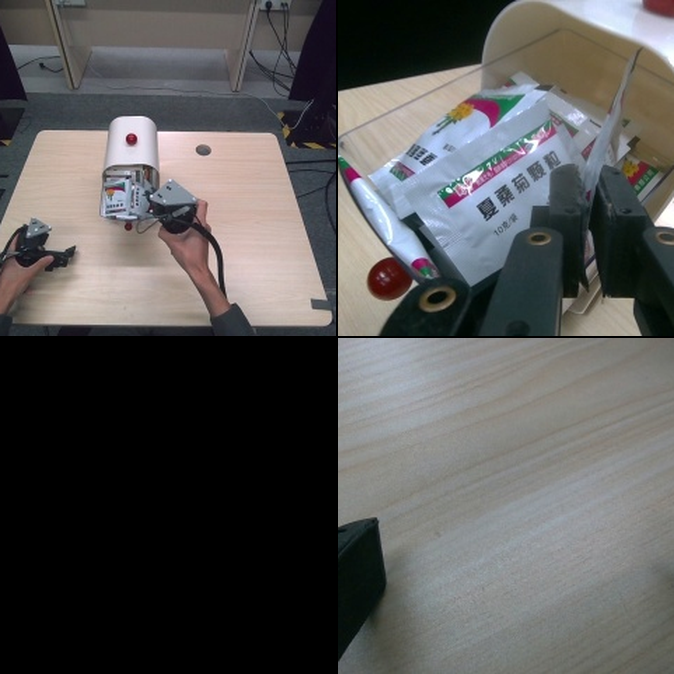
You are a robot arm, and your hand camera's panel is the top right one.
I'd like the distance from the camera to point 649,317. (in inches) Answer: 2.5 in
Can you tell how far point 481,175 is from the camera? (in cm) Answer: 11.9 cm
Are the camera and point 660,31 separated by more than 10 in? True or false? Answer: false
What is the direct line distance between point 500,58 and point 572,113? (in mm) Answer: 55 mm
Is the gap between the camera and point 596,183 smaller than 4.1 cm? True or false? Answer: false
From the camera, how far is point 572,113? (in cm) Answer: 18.5 cm
